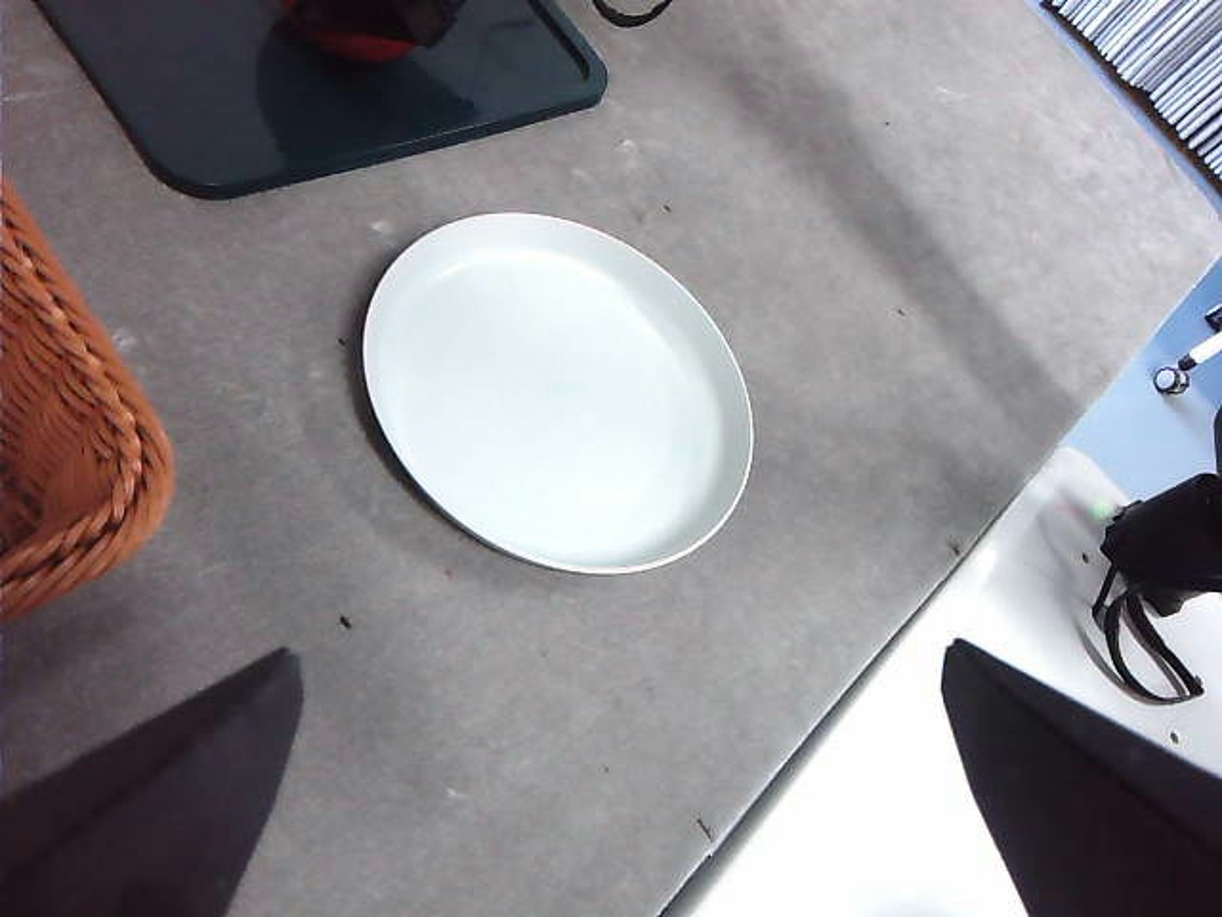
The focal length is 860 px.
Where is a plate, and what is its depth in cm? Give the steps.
Position in the image: (558, 392)
Endpoints: (410, 246), (703, 539)
Apparent span = √((703 − 410)² + (539 − 246)²) = 414 px
Physical span ≈ 18.7 cm
Depth = focal length × physical span ÷ apparent span = 860 × 18.7 ÷ 414 = 38.8 cm
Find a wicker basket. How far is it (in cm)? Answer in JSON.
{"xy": [86, 459], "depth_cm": 26.1}
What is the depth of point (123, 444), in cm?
25.3
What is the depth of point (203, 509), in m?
0.317
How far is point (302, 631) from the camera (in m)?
0.312
